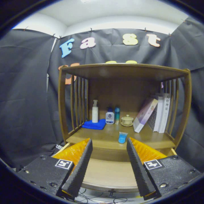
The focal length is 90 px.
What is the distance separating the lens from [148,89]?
58.8 centimetres

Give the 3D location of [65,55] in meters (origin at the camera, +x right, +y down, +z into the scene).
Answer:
(-0.563, -0.784, 1.096)

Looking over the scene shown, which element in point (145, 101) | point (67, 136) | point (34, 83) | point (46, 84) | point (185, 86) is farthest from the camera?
point (46, 84)

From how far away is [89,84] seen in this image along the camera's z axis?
675mm

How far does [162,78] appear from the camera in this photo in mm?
433

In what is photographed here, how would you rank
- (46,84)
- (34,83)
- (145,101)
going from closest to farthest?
1. (145,101)
2. (34,83)
3. (46,84)

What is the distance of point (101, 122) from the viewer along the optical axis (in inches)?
24.89

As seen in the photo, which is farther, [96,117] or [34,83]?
[34,83]

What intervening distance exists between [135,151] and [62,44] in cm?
170.4

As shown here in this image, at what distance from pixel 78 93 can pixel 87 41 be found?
1.067 metres

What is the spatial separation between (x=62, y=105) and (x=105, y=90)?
364mm

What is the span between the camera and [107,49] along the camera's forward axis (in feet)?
3.208

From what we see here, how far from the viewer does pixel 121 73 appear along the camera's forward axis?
0.429 meters

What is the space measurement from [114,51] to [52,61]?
900 millimetres

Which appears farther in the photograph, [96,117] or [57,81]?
[57,81]

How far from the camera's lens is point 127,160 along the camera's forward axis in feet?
1.175

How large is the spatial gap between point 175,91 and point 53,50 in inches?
64.34

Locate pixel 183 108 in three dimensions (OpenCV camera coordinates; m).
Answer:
(0.342, 0.031, 0.268)

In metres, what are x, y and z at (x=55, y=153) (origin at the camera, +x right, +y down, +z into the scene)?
(-0.754, 0.891, 1.036)

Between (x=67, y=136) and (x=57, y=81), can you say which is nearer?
(x=67, y=136)

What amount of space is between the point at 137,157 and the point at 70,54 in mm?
1425

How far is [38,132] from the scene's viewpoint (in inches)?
38.66

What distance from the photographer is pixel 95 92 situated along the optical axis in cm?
68.4
